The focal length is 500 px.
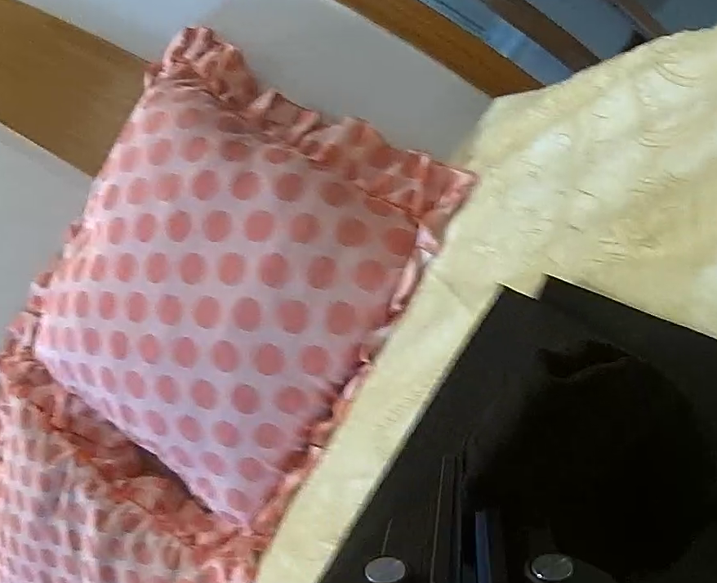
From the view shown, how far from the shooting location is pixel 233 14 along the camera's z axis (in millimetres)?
591

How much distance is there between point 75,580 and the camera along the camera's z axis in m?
0.528

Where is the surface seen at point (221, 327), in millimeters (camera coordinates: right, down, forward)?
(-124, 30, 441)

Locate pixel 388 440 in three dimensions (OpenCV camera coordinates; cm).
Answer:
(1.6, 8.9, 29.4)

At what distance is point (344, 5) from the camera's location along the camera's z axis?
60.6 centimetres

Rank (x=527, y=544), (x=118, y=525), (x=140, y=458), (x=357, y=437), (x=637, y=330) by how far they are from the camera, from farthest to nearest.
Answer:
(x=140, y=458), (x=118, y=525), (x=357, y=437), (x=637, y=330), (x=527, y=544)

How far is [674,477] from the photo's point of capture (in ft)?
0.330

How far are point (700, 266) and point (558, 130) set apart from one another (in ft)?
0.624

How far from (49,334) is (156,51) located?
1.238 ft

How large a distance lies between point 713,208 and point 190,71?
22.42 inches

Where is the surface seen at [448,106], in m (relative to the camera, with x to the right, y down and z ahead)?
(0.111, -0.249, 0.637)

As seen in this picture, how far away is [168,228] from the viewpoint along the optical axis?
458 mm

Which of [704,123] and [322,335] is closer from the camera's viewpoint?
[704,123]

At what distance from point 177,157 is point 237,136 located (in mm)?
62

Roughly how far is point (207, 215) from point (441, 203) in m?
0.216

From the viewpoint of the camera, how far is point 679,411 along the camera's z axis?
0.360ft

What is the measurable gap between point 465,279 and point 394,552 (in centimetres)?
24.6

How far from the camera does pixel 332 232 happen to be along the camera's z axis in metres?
0.437

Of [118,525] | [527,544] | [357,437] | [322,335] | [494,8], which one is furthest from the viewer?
[494,8]

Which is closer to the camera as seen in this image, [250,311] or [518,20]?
[250,311]

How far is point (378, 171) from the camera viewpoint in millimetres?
499

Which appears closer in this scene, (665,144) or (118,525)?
(665,144)

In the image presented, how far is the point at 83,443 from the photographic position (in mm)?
572
